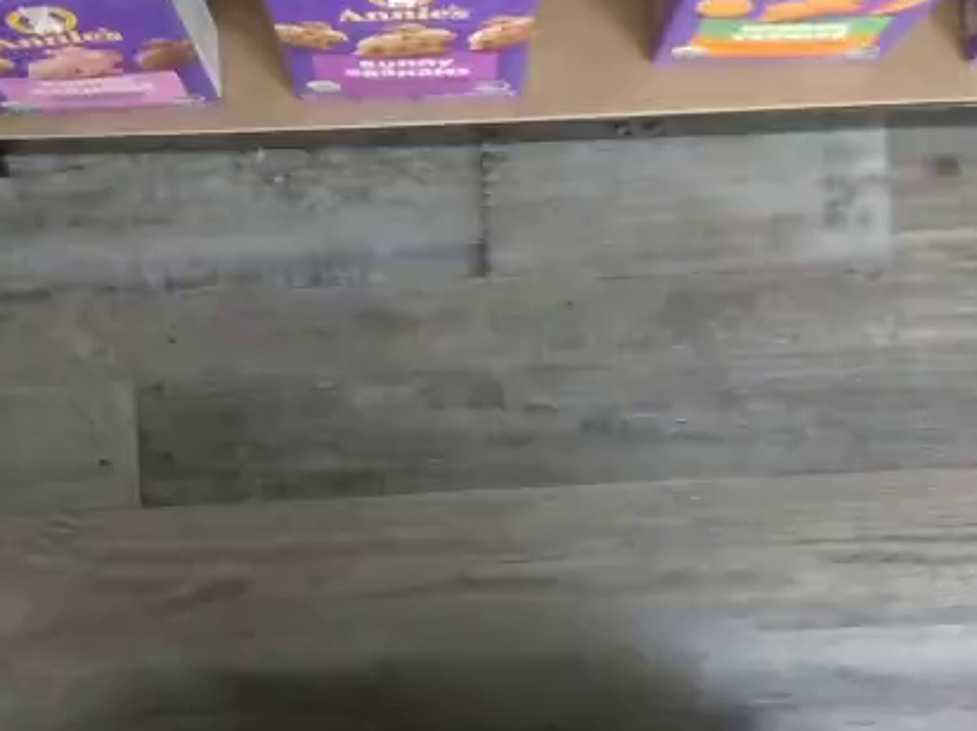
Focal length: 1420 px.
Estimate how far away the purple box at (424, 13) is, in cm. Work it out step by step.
Real span ≈ 13.7 cm
Edges: (270, 13), (535, 13)
Span in pixels = 535 - 270 = 265 px
Depth = focal length * real span / span in pixels = 1420 * 13.7 / 265 = 73.4 cm
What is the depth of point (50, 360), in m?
0.96
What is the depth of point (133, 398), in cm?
95.6
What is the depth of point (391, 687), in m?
0.94
